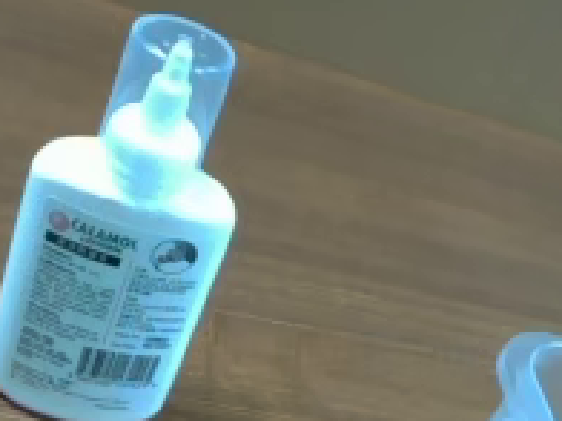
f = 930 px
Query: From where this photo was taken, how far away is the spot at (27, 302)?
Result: About 28.7 cm.
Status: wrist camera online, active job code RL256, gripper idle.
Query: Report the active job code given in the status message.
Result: RL256
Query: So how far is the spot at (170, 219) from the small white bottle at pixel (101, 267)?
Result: About 2.6 cm.
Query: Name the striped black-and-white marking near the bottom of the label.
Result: a barcode
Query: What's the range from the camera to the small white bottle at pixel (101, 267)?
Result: About 27.3 cm.
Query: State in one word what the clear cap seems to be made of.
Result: plastic
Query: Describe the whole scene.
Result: A white bottle with a nozzle under a clear cap stands or lies at a slight tilt on the left, with a printed label facing the camera. Behind it is a brown wood-grain surface, with a plain greenish-grey area at the top right. Part of a translucent, pale blue object shows at the lower right corner.
